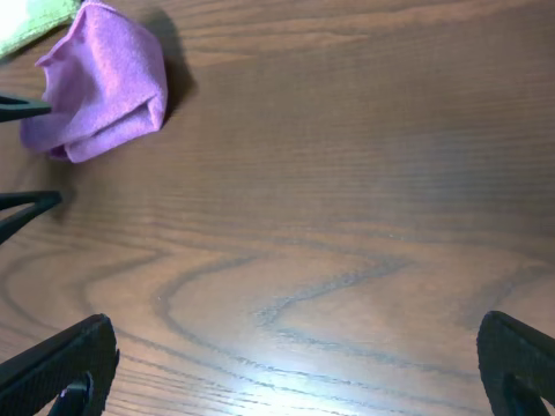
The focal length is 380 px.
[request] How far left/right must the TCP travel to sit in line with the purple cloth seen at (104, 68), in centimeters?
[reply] 16.9 left
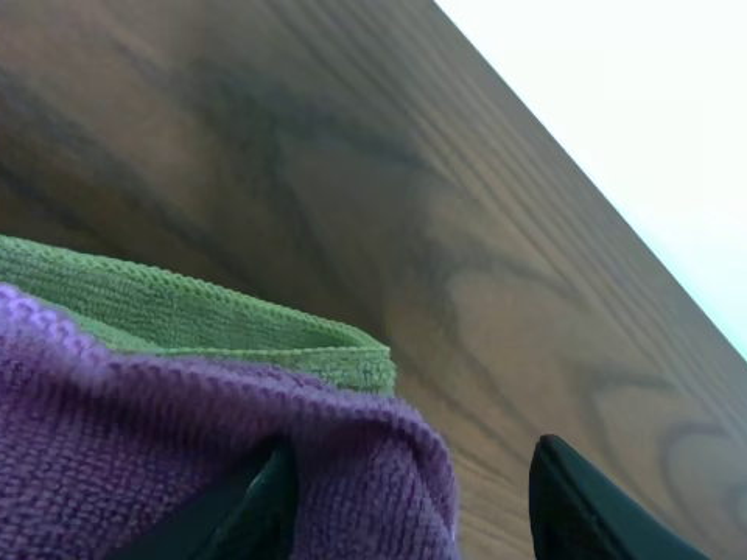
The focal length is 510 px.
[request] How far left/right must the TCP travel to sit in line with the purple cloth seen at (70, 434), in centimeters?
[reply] 6.0 left
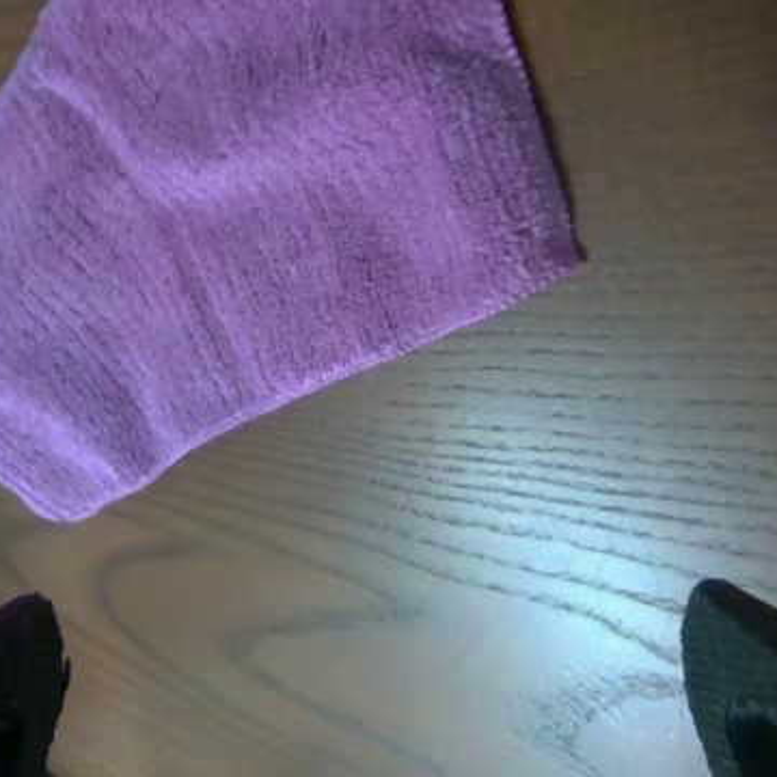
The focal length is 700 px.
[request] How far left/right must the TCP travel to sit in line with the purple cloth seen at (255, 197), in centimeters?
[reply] 3.3 left
